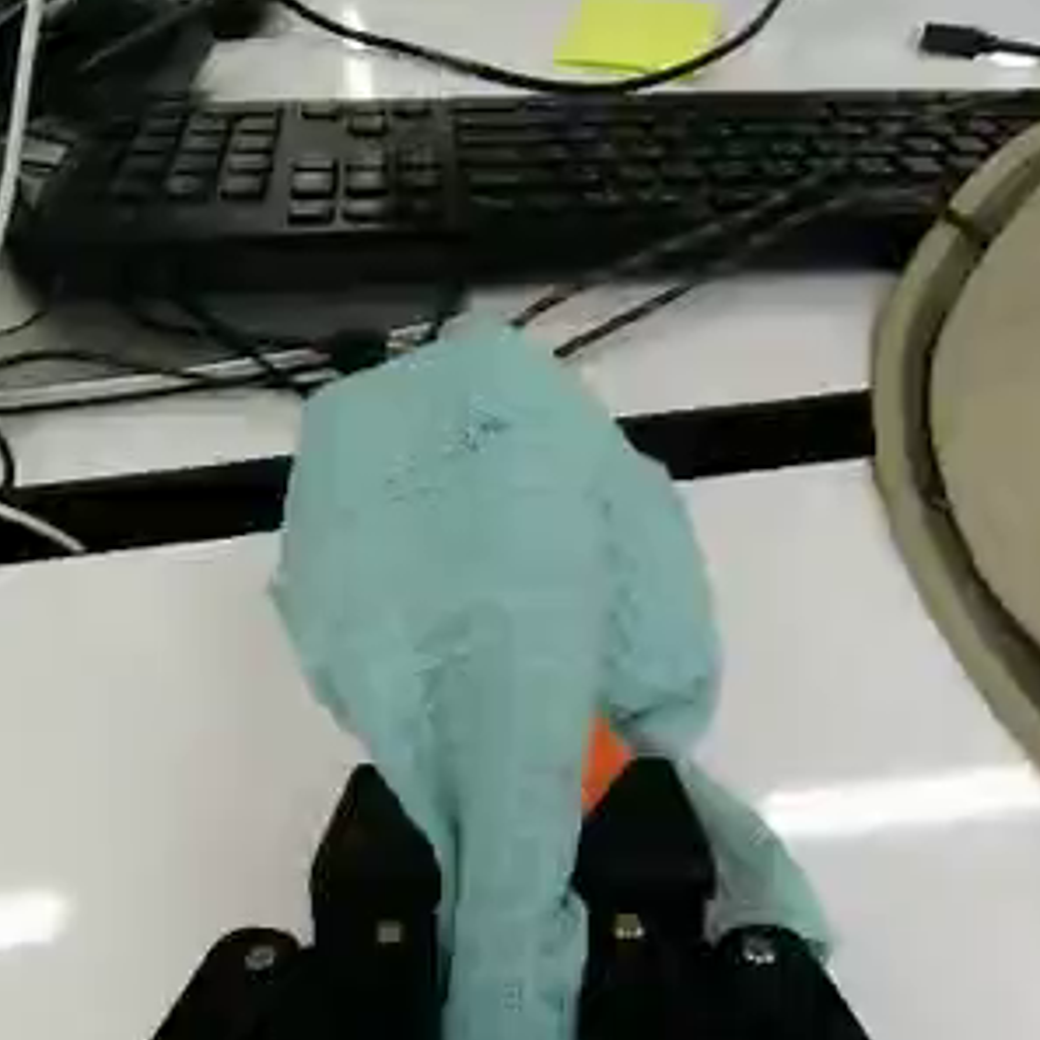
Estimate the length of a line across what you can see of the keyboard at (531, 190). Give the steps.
Real size ~ 32.7 cm
Opposite edges: (46, 199), (956, 184)
Apparent size = sqrt((956 - 46)**2 + (199 - 184)**2) = 910 px
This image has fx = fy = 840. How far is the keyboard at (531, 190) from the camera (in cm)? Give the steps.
Depth = focal length * real size / apparent size = 840 * 32.7 / 910 = 30.2 cm
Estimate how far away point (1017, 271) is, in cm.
28.2
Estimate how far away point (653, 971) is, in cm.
12.0
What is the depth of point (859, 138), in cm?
33.0
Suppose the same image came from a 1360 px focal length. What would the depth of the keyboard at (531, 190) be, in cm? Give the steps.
Depth = focal length * real size / apparent size = 1360 * 32.7 / 910 = 48.9 cm
